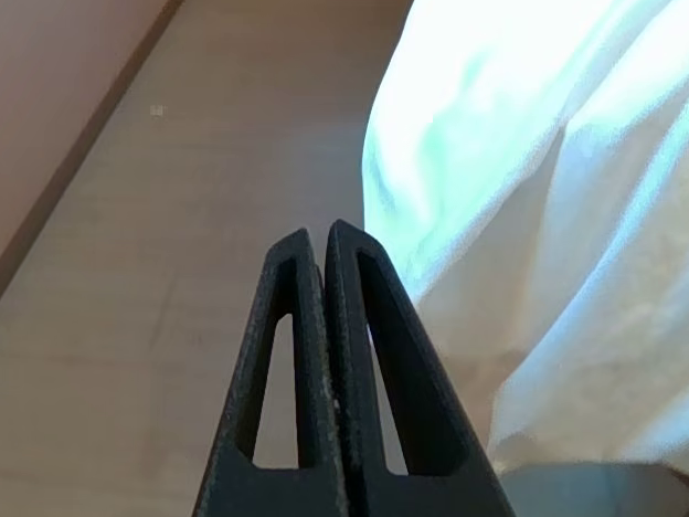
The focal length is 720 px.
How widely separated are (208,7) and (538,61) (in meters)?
1.748

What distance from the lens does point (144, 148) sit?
1.475 metres

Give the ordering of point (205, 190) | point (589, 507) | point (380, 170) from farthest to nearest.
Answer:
1. point (205, 190)
2. point (589, 507)
3. point (380, 170)

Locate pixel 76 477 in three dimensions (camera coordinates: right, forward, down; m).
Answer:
(-0.344, 0.874, 0.281)

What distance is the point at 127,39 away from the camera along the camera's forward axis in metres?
1.585

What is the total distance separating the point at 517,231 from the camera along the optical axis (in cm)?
36.7

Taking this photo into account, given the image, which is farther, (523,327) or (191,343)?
(191,343)

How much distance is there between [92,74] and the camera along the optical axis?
1408 millimetres

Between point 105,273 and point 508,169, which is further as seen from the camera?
point 105,273

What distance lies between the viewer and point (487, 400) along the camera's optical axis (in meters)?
0.425

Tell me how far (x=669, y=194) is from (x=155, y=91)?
4.929ft

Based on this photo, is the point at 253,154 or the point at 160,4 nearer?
the point at 253,154

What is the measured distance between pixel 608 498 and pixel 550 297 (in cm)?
56.9

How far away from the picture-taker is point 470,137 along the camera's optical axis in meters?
0.397

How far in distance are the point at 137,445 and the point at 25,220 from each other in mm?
495

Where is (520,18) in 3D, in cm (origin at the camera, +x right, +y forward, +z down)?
(9.4, 40.8, -13.1)

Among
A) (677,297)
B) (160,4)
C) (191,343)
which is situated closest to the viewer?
(677,297)

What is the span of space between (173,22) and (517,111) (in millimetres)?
1733

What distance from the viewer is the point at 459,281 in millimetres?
380

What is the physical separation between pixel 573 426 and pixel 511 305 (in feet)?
0.254

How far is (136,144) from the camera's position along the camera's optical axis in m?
1.490

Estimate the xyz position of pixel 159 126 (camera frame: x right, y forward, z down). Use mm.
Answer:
(-410, 1548, -291)

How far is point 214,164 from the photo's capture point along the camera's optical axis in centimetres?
143.8
